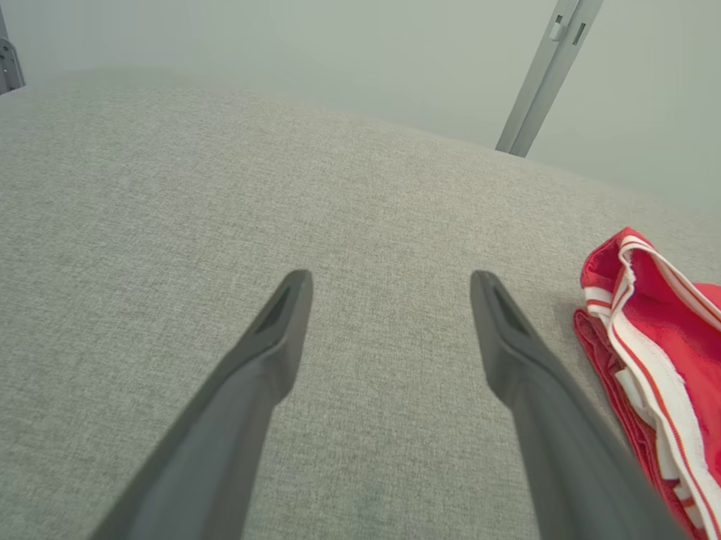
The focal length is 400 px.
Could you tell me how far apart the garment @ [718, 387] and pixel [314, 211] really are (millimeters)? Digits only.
241

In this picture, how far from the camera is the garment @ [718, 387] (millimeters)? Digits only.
184

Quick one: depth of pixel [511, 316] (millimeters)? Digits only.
89

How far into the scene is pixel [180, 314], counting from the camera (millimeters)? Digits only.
186

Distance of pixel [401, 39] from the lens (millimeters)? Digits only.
625

